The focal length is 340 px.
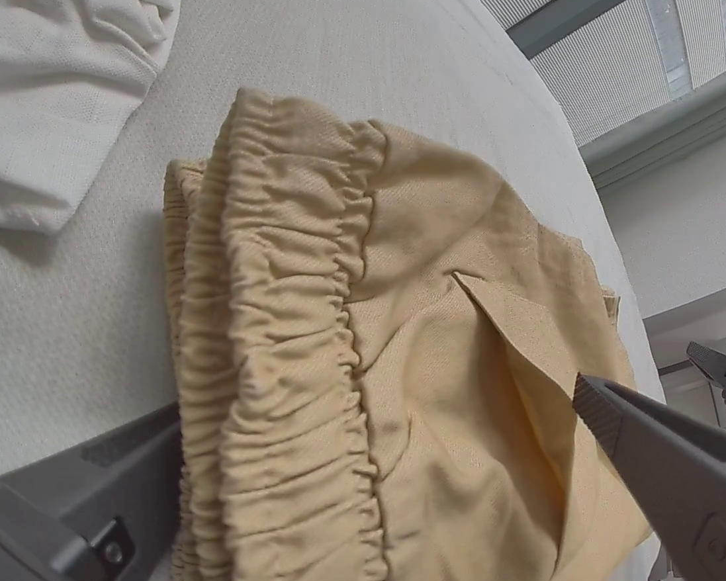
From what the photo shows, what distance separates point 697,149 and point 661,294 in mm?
827

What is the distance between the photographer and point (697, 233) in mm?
1213

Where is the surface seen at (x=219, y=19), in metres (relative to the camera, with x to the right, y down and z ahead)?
(-0.065, -0.109, 0.111)

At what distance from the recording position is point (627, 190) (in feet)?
4.92

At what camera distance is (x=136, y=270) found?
3.17 inches

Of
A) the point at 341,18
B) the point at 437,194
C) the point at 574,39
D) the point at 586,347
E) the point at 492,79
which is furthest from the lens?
the point at 574,39

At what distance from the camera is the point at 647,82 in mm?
1018

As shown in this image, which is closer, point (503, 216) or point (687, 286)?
point (503, 216)

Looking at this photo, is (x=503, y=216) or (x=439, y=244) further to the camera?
(x=503, y=216)

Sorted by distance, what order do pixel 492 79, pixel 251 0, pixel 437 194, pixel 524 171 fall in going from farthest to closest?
pixel 492 79, pixel 524 171, pixel 251 0, pixel 437 194

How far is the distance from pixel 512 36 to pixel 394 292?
4.757ft

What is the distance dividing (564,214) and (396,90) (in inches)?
13.16

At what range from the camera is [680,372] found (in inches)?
63.63

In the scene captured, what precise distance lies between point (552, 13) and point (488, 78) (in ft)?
3.45

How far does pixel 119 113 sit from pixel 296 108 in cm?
6.0

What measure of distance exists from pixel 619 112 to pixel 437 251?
5.951 ft

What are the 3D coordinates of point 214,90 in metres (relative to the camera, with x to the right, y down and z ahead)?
(-0.056, -0.069, 0.106)

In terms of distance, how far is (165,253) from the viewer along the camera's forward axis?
3.30 inches

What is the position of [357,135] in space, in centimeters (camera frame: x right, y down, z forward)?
(-0.2, -3.2, 6.7)

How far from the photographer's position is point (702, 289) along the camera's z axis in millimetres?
1197

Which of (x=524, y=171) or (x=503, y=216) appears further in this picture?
(x=524, y=171)

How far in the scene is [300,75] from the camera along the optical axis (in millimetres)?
138

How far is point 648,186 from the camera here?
1.42m
